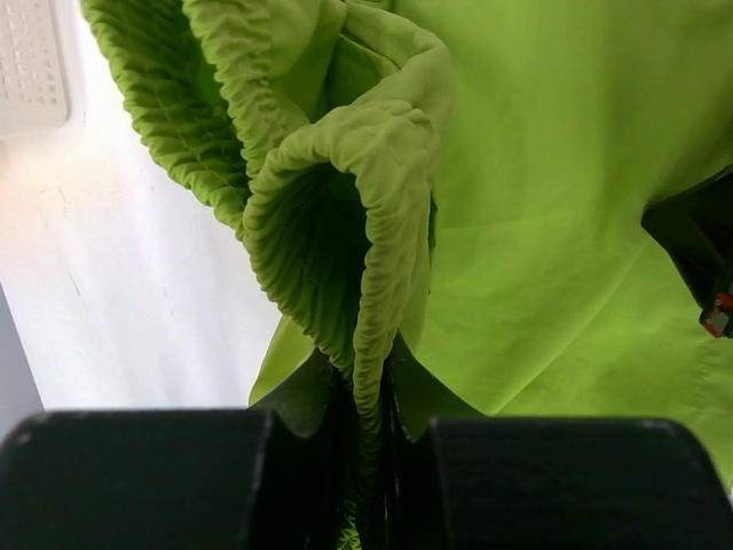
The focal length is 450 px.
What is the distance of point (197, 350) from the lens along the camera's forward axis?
0.437 metres

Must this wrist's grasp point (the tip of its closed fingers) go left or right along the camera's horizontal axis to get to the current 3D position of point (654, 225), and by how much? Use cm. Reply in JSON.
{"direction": "right", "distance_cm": 14.0}

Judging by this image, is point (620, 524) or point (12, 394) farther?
point (12, 394)

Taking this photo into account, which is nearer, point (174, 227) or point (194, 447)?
point (194, 447)

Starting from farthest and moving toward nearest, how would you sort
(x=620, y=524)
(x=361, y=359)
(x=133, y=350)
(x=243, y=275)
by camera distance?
(x=133, y=350), (x=243, y=275), (x=361, y=359), (x=620, y=524)

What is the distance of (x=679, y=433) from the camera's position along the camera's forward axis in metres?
0.035

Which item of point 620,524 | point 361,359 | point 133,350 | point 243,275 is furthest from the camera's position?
point 133,350

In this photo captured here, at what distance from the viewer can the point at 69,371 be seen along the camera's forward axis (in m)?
0.531

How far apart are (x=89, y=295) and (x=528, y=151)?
0.465 metres

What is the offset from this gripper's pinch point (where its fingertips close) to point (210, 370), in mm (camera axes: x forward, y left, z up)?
(288, 161, -61)

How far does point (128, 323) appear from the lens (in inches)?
18.38

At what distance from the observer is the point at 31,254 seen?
501 millimetres

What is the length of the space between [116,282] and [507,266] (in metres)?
0.397

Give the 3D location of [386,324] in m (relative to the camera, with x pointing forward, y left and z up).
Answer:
(0.096, -0.002, -0.007)

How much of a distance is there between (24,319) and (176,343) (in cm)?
25.1

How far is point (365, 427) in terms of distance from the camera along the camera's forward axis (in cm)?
9.5

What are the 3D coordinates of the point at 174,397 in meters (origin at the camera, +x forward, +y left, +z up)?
(0.468, 0.212, -0.111)

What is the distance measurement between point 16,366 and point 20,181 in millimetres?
244

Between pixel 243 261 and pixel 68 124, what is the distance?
23.8cm

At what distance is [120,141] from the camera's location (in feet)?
1.346

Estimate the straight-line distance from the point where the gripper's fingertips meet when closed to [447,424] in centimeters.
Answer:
10.9

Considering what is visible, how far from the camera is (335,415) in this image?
9.3 cm

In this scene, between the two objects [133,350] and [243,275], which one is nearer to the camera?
[243,275]

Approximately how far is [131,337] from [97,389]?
0.103 metres

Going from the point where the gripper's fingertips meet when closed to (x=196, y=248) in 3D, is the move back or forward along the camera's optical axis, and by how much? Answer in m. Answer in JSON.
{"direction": "forward", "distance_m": 0.254}

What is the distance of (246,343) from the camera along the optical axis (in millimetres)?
412

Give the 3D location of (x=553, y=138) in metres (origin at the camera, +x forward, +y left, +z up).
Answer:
(0.242, -0.096, 0.083)
